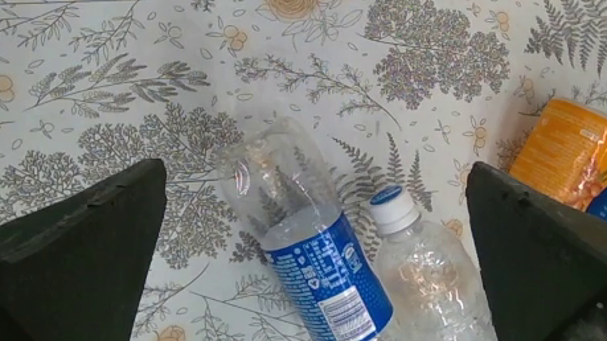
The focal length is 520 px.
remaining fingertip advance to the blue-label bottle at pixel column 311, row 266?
4.3 centimeters.
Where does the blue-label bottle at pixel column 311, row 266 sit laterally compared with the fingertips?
0.3 centimeters to the left.
